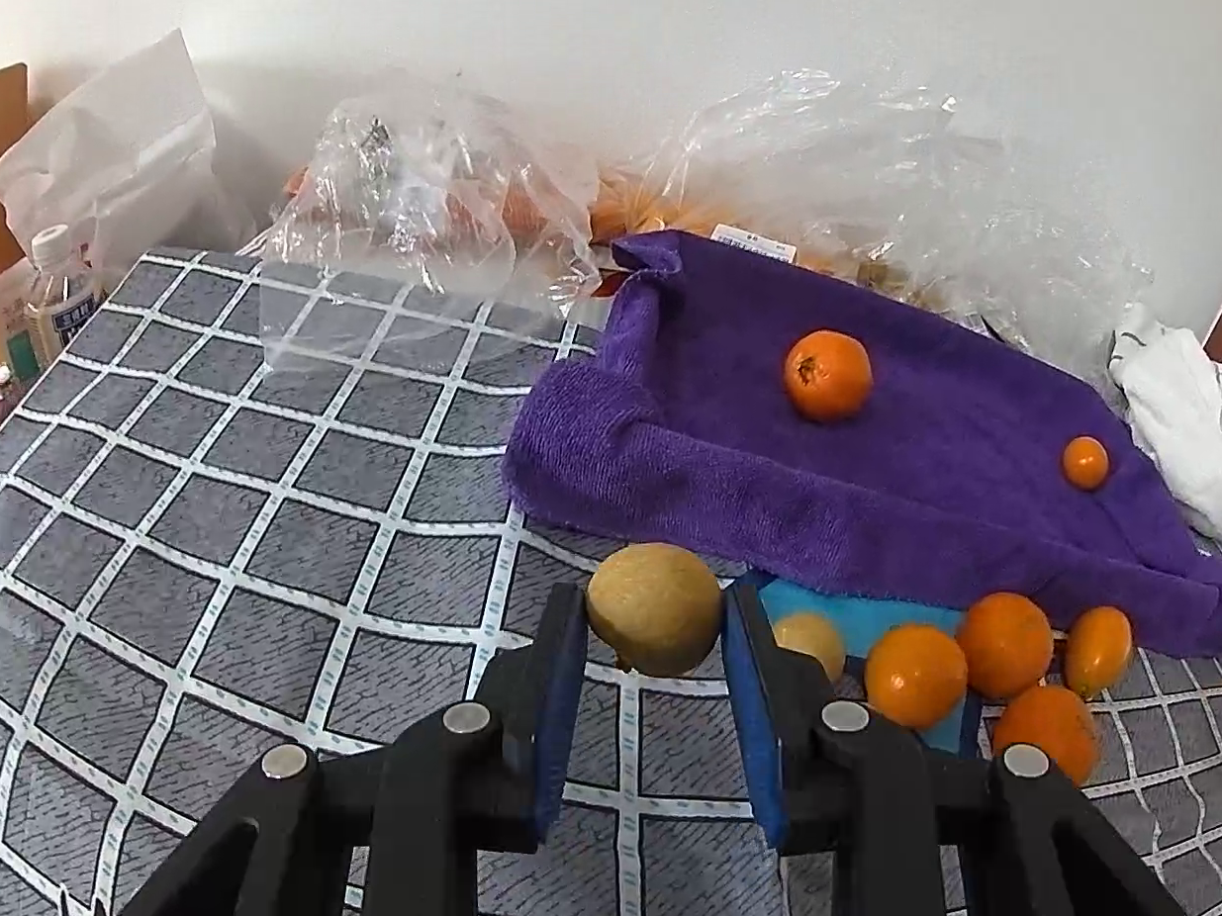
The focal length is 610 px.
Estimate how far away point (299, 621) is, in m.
0.147
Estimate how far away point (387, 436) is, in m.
0.214
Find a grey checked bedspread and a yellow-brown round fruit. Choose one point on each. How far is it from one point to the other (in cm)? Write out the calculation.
Grey checked bedspread: at (198, 513), depth ≈ 16.2 cm
Yellow-brown round fruit: at (655, 607), depth ≈ 10.8 cm
Difference in the image plane ≈ 15.3 cm
Depth difference = 16.2 − 10.8 = 5.4 cm
Straight-line distance = √(difference in the image plane² + depth difference²) = √(15.3² + 5.4²) = 16.2 cm
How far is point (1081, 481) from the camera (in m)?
0.302
